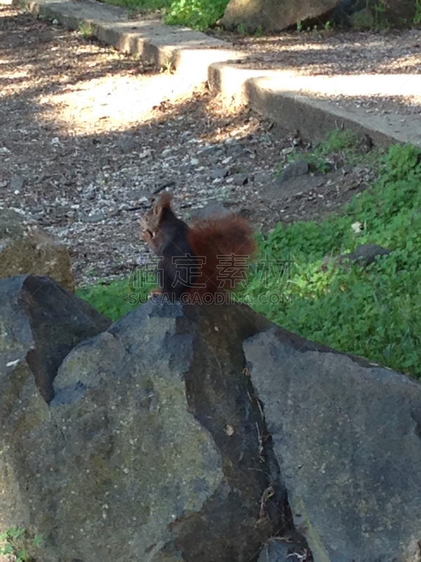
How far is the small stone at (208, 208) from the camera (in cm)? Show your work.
Endpoints: (191, 216), (229, 211)
Real span ≈ 32.3 cm
Span in pixels = √((229 − 191)² + (216 − 211)²) = 38 px
Focal length ≈ 770 px
Distance = focal length × real span / span in pixels = 770 × 32.3 / 38 = 654.5 cm
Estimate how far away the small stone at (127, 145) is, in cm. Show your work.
Endpoints: (117, 143), (136, 143)
Real span ≈ 19.9 cm
Span in pixels = 136 − 117 = 19 px
Distance = focal length × real span / span in pixels = 770 × 19.9 / 19 = 806.5 cm
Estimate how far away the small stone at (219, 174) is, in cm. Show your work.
Endpoints: (209, 175), (228, 171)
Real span ≈ 17.8 cm
Span in pixels = √((228 − 209)² + (175 − 171)²) = 19 px
Distance = focal length × real span / span in pixels = 770 × 17.8 / 19 = 721.4 cm
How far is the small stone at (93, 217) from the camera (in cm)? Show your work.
Endpoints: (82, 220), (105, 216)
Real span ≈ 20.9 cm
Span in pixels = √((105 − 82)² + (220 − 216)²) = 23 px
Distance = focal length × real span / span in pixels = 770 × 20.9 / 23 = 699.7 cm
